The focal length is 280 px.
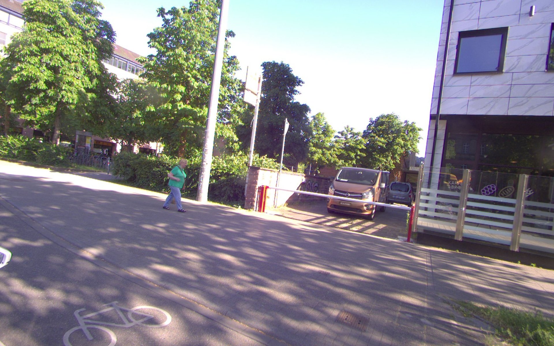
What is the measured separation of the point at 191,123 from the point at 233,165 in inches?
123

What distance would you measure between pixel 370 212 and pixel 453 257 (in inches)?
157

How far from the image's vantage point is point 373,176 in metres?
12.3

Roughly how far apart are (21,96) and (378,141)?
1342 inches

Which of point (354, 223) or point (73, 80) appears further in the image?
point (73, 80)

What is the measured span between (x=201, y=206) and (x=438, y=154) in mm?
9615

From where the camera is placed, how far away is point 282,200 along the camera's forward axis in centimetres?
1206

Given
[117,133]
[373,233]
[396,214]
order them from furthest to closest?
[117,133], [396,214], [373,233]

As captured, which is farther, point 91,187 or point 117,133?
point 117,133

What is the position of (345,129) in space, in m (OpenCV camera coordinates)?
(8.63, -6.42, 36.62)

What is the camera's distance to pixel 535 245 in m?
6.88

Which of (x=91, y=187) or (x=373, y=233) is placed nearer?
(x=373, y=233)

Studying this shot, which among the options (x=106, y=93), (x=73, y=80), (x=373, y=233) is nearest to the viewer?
(x=373, y=233)

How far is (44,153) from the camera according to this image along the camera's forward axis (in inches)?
704

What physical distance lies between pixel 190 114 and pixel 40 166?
1174 centimetres

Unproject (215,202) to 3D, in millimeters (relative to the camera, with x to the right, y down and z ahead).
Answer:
(-2564, 864, 11744)

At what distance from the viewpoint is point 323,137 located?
33063 millimetres

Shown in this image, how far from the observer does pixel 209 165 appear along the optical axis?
11351 mm

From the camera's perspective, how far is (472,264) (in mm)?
6301

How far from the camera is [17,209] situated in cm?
660

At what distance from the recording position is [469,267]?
6.06 meters

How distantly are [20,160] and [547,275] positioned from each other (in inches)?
1052

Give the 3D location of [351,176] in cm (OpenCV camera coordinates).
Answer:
(332, -17, 1299)
